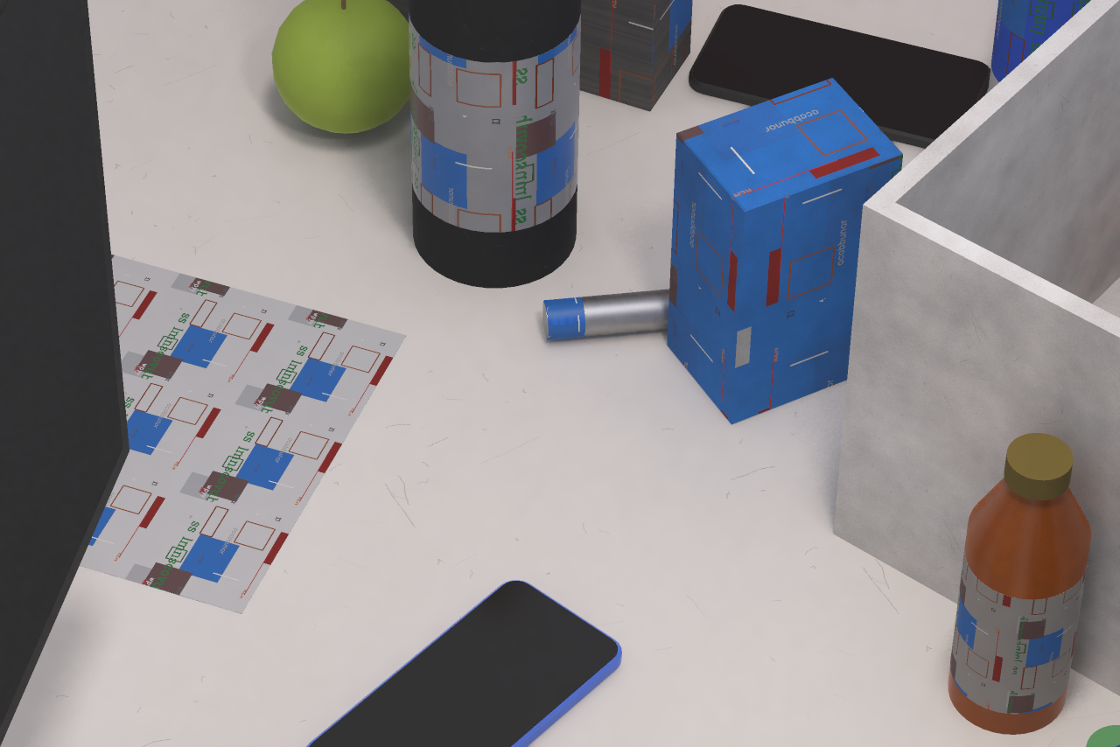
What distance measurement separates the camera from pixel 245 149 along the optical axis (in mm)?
2127

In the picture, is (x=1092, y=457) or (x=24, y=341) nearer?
(x=24, y=341)

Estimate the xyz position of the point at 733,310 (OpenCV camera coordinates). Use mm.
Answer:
(86, -32, 1927)

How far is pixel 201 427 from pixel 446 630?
19.2 centimetres

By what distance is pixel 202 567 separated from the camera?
6.244 ft

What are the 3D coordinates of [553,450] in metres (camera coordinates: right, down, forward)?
(-0.003, 0.039, 1.964)

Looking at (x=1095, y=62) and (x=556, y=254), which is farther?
(x=556, y=254)

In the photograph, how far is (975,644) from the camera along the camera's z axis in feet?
5.91

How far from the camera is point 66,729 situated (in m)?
1.83

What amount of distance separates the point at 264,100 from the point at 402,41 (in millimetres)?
100

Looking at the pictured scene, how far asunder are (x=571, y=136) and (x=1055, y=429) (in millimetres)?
356

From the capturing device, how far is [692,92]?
2.17 meters

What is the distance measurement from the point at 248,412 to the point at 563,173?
0.678ft

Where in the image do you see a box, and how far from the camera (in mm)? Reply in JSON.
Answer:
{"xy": [772, 245], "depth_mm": 1902}

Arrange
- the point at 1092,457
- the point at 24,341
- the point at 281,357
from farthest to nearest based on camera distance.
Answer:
the point at 281,357
the point at 1092,457
the point at 24,341

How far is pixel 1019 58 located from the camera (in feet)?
6.85

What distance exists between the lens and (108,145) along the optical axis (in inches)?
83.76

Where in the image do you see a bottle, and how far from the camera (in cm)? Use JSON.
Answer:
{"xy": [1020, 592], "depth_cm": 176.4}

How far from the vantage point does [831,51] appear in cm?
218.0
